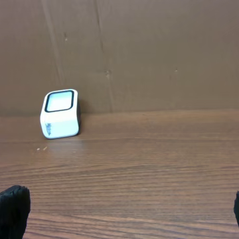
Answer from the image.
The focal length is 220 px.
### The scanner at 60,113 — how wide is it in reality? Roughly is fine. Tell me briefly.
The span of the scanner at 60,113 from edge to edge is 9 cm.

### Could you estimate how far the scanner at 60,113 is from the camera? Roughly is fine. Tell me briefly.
The camera is separated from the scanner at 60,113 by 53 cm.

